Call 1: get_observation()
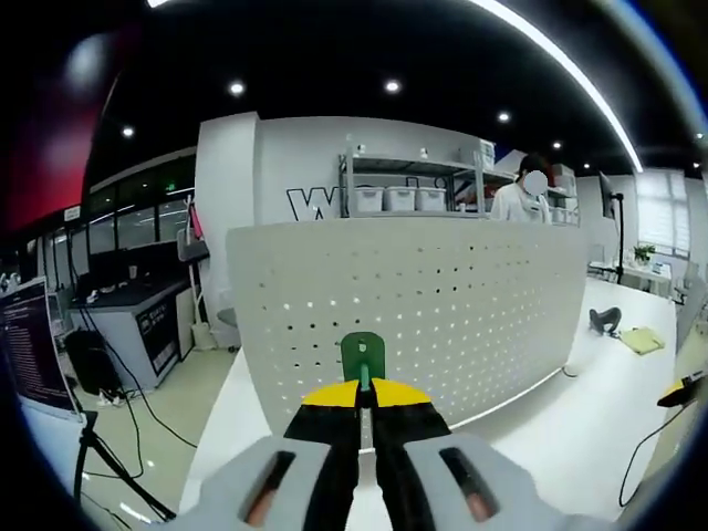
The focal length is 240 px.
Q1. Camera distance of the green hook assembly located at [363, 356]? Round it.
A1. 13 cm

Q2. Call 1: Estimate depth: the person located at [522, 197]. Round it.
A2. 128 cm

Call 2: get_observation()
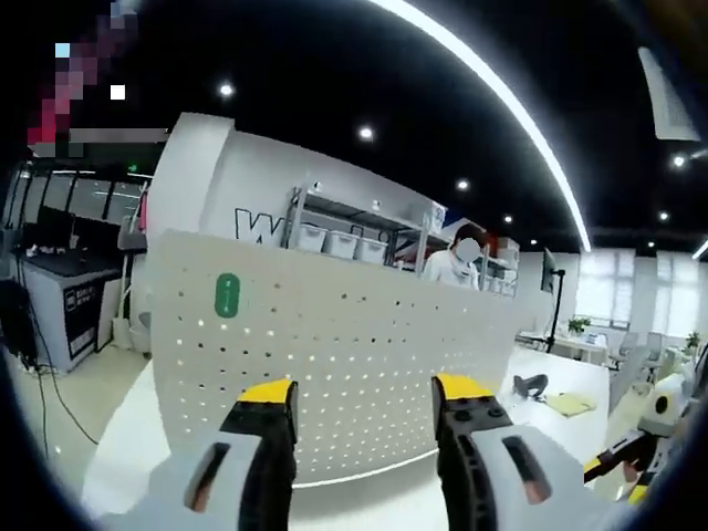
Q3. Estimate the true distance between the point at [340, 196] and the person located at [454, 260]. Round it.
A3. 186 cm

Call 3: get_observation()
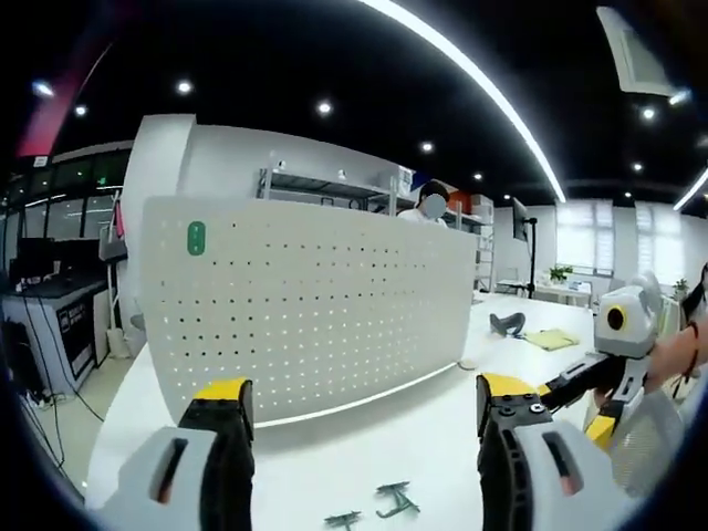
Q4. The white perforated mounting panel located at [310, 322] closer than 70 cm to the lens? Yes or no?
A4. yes

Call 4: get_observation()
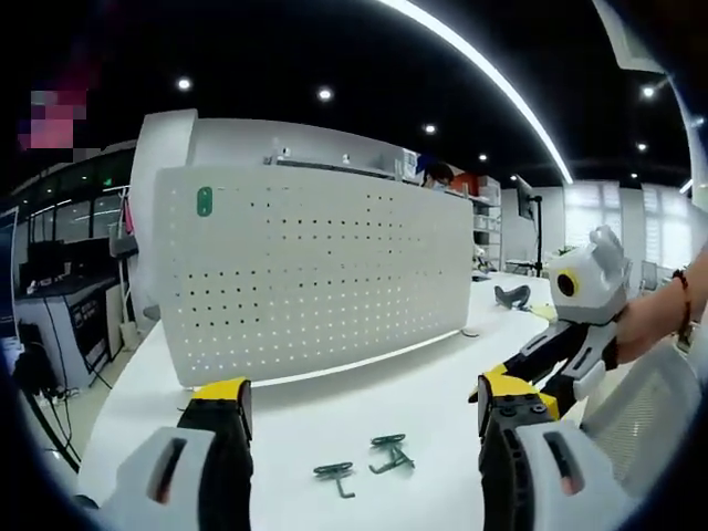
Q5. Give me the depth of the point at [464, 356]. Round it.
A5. 47 cm

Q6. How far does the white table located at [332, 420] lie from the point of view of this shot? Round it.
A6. 29 cm

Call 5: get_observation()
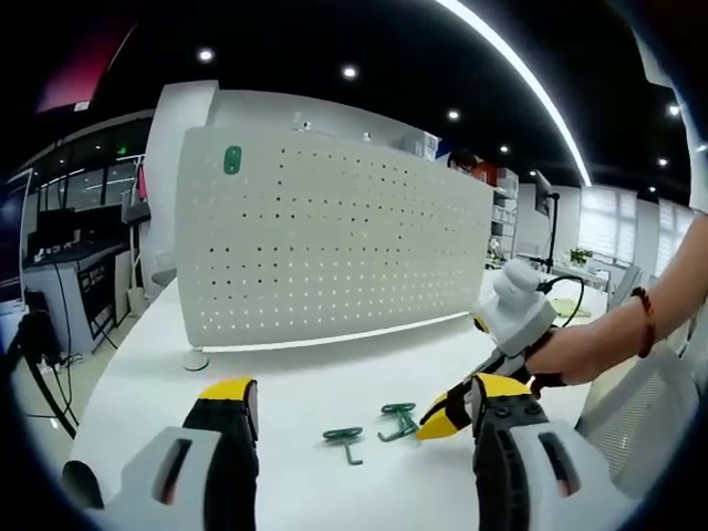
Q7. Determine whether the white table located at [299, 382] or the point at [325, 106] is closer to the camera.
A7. the white table located at [299, 382]

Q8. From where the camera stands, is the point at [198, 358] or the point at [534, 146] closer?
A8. the point at [198, 358]

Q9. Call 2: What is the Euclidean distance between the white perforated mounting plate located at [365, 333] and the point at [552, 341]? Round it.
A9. 215 cm

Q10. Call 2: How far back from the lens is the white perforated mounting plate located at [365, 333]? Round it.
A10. 29 cm

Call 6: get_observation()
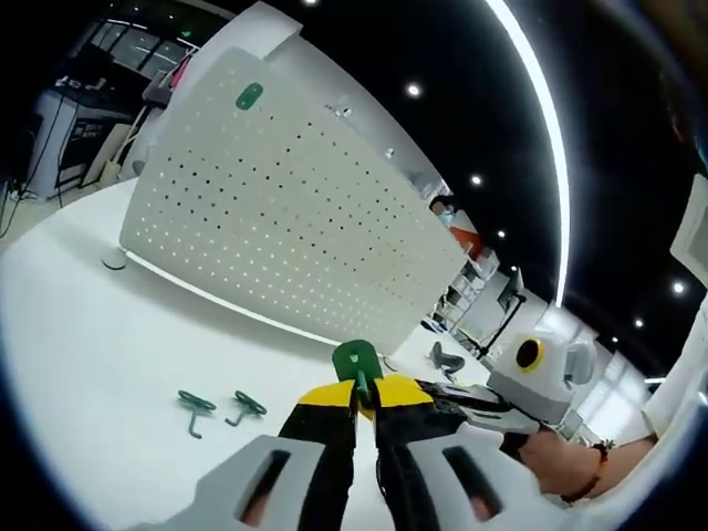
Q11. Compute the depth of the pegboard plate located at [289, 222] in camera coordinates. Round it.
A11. 36 cm

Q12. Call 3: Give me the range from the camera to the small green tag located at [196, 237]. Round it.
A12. 25 cm

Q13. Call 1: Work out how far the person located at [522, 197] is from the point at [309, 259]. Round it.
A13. 165 cm

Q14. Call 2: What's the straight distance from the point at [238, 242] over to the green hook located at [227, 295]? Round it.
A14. 6 cm

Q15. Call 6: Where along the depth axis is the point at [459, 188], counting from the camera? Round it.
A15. 371 cm

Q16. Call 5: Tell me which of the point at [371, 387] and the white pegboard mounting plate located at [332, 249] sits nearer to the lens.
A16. the point at [371, 387]

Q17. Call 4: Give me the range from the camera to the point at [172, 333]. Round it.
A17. 27 cm

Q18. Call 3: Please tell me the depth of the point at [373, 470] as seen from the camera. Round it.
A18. 24 cm

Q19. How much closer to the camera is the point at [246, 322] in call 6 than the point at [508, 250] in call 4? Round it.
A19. 423 cm

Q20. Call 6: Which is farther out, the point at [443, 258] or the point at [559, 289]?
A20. the point at [559, 289]

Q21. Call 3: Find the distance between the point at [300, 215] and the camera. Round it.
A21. 33 cm

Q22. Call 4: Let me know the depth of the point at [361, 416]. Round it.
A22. 30 cm

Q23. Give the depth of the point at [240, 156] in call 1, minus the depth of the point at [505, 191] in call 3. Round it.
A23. -262 cm

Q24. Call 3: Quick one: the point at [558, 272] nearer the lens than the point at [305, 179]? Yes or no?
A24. no

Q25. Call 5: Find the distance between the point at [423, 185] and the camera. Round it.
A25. 44 cm

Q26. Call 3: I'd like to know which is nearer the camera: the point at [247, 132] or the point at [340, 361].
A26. the point at [340, 361]

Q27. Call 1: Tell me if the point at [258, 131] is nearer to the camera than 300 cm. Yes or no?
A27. yes

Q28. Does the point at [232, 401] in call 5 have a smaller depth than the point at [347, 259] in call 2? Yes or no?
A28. yes

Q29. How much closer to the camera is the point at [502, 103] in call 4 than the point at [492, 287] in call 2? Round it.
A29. 155 cm

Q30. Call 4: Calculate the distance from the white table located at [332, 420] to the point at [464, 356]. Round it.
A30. 33 cm

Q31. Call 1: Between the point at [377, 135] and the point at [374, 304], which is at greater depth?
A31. the point at [377, 135]

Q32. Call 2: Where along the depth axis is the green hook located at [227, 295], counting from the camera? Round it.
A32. 21 cm

